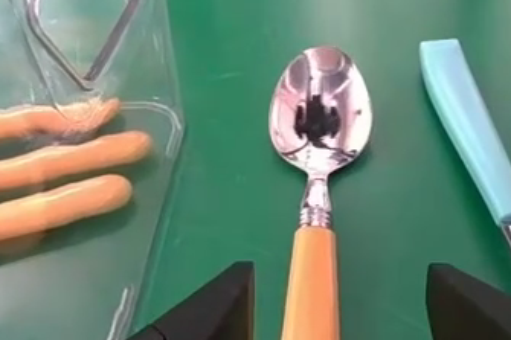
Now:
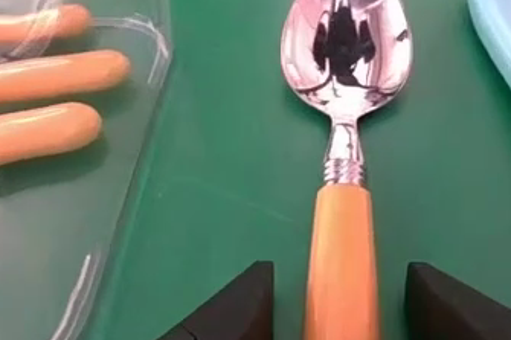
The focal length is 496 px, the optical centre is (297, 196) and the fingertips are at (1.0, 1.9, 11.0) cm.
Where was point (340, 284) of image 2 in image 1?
[307, 307]
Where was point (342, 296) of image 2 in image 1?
[305, 311]
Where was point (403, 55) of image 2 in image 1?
[362, 124]
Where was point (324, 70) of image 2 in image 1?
[302, 137]
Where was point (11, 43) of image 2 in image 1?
[63, 129]
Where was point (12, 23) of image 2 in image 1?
[64, 114]
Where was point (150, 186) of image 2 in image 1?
[169, 237]
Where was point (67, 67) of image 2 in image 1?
[105, 146]
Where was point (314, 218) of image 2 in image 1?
[292, 255]
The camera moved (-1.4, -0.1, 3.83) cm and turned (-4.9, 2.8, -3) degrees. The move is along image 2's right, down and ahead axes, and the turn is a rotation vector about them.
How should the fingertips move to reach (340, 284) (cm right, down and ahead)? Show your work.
Match in image 1: (307, 307)
Lens distortion: small
Corrected for the turn = (307, 307) rotated by (4.9, -2.8, 3) degrees = (278, 263)
Disparity in x = 278 − 340 = -62 px
Pixels from centre = 278 − 297 = -19 px
Depth = (focal length × move right − pixels from centre × move ahead) / disparity = (496 × (-1.4) − (-19) × 3.83) / (-62) = (-694.4 − (-72.77)) / (-62) = -621.63 / (-62) = 10.0 cm
Right of the camera = (x − centre x) × depth / focal length = (340 − 297) × 10.0 / 496 = 0.9 cm
Down from the camera = (y − centre y) × depth / focal length = (284 − 196) × 10.0 / 496 = 1.8 cm
From the fingertips = (right, down, depth) − fingertips = (0.9, 1.8, 10.0) − (1.0, 1.9, 11.0) = (-0.1, -0.1, -1.0) cm
Between the fingers? yes
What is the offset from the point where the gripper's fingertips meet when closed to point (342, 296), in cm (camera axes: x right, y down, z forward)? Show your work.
Match in image 1: (305, 311)
Lens distortion: small
Corrected for the turn = (305, 311) rotated by (4.9, -2.8, 3) degrees = (276, 267)
Disparity in x = 276 − 342 = -66 px
Pixels from centre = 276 − 297 = -21 px
Depth = (focal length × move right − pixels from centre × move ahead) / disparity = (496 × (-1.4) − (-21) × 3.83) / (-66) = (-694.4 − (-80.43)) / (-66) = -613.97 / (-66) = 9.3 cm
Right of the camera = (x − centre x) × depth / focal length = (342 − 297) × 9.3 / 496 = 0.8 cm
Down from the camera = (y − centre y) × depth / focal length = (296 − 196) × 9.3 / 496 = 1.9 cm
From the fingertips = (right, down, depth) − fingertips = (0.8, 1.9, 9.3) − (1.0, 1.9, 11.0) = (-0.2, 0.0, -1.7) cm
Between the fingers? yes
